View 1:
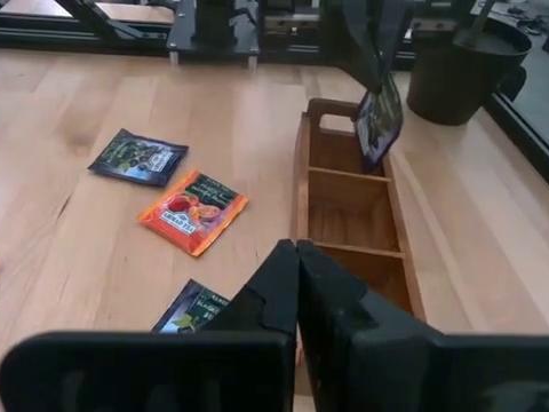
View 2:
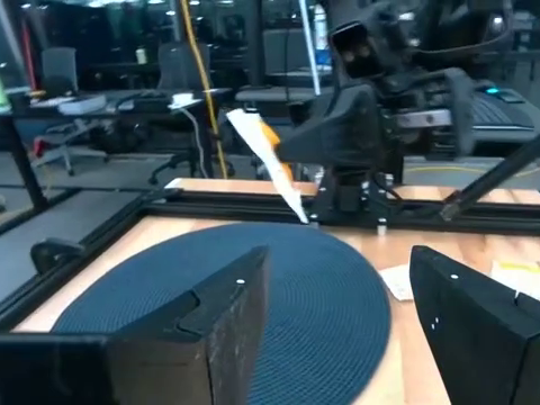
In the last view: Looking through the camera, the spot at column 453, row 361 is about 8 centimetres away.
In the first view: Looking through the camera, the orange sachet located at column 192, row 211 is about 32 centimetres away.
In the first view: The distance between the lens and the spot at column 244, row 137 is 41 centimetres.
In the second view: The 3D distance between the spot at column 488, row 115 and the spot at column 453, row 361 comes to 97 centimetres.
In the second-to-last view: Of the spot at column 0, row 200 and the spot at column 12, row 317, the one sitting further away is the spot at column 0, row 200.
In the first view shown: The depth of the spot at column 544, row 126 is 218 centimetres.
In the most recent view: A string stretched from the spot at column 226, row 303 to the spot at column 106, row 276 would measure 49 centimetres.
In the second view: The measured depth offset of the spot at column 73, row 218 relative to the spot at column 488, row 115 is 204 centimetres.
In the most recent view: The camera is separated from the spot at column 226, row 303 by 7 centimetres.
